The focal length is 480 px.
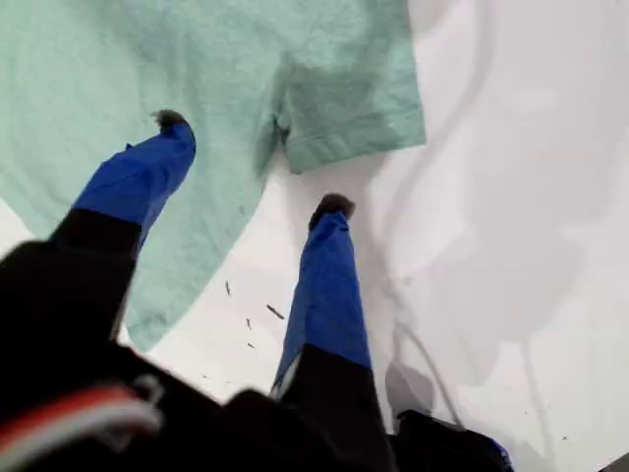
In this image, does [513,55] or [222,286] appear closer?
[513,55]

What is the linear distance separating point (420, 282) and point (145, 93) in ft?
0.734

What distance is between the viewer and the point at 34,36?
338mm

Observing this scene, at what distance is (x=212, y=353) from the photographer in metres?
0.383

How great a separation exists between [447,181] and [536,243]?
0.210ft

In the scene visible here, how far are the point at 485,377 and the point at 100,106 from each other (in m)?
0.324

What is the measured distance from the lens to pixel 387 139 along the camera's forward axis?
0.294 m

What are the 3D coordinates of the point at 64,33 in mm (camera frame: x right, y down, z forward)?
(-169, -138, 333)

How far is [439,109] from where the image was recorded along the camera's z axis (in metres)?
0.284

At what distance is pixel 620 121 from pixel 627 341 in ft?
0.429

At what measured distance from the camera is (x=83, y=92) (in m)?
0.344

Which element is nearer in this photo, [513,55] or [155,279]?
[513,55]

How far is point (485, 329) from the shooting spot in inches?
12.38

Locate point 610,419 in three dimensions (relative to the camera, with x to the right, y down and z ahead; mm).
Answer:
(190, 116, 308)

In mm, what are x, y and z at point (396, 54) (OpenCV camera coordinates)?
(49, -104, 277)

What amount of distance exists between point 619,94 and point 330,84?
15.6cm

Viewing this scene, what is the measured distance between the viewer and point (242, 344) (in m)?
0.372

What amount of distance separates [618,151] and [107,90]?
1.060 feet

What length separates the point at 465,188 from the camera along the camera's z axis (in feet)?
0.961

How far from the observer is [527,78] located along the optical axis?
268 millimetres
